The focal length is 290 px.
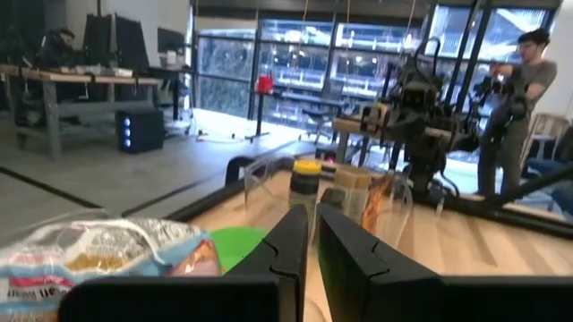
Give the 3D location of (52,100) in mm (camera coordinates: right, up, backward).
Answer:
(-2274, 610, -2760)

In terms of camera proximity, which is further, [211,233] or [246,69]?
[246,69]

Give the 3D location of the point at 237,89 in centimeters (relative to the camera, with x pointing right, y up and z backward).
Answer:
(-92.8, 135.8, -531.7)

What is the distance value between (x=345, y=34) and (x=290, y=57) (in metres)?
0.959

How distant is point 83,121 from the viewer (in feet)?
10.527

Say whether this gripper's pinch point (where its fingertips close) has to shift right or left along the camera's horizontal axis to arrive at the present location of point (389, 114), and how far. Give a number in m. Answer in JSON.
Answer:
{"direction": "right", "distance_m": 0.188}

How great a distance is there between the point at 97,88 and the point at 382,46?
3896 millimetres

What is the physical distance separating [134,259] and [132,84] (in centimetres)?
390.1

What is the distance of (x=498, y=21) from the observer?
392.0 cm

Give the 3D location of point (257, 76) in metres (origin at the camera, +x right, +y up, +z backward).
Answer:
(-0.549, 1.553, -5.147)

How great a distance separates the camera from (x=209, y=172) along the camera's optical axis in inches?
124.94

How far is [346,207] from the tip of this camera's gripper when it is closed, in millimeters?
377

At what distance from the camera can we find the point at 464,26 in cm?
402.2

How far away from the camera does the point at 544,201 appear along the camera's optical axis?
3.040 metres

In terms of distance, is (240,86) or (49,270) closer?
(49,270)

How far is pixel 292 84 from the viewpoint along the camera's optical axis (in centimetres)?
496.6

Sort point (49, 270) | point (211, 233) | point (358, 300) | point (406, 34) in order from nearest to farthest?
point (358, 300) → point (49, 270) → point (211, 233) → point (406, 34)

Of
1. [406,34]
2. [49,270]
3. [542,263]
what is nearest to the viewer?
[49,270]

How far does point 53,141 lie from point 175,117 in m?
2.236

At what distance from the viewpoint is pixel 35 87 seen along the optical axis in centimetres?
288.7

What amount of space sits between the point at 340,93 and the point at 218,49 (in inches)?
94.33

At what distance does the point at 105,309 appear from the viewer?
0.036 m

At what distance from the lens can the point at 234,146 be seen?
430.4 cm

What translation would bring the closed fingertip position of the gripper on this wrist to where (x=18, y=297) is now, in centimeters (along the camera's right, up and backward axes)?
(-16.6, -5.8, -5.7)

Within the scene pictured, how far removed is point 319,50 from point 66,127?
3639 millimetres

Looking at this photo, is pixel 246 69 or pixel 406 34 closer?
pixel 406 34

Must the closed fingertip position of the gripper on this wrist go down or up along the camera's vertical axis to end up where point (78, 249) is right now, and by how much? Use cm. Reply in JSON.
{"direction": "down", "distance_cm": 3.8}
